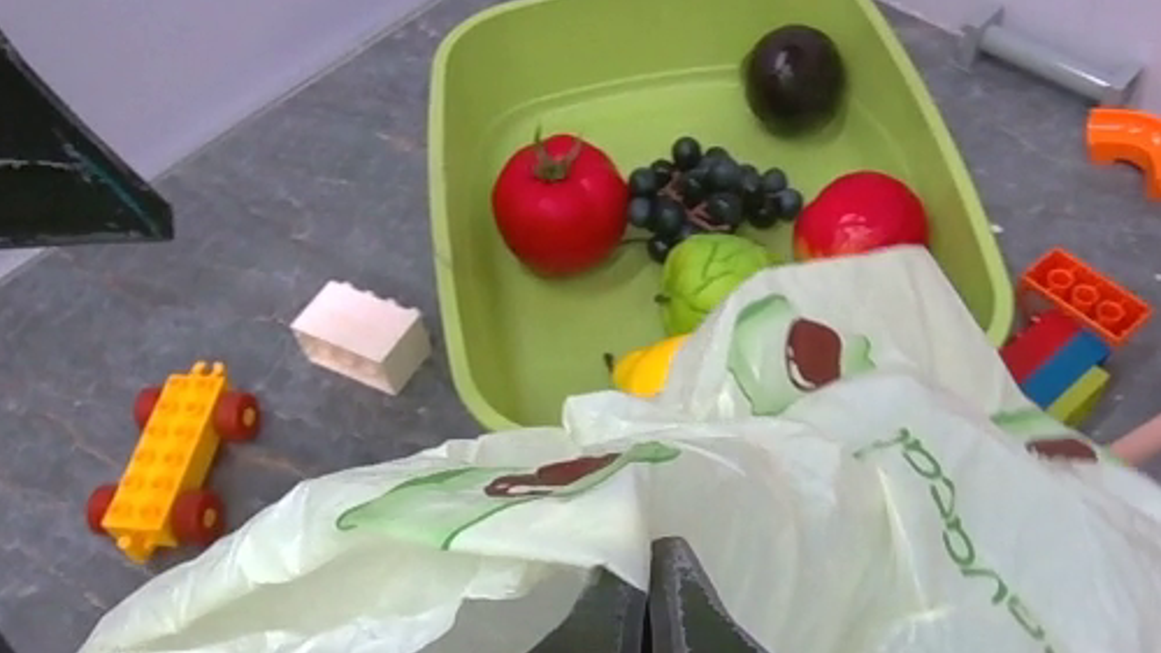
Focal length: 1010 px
The dark brown-black round fruit is roughly six centimetres across.
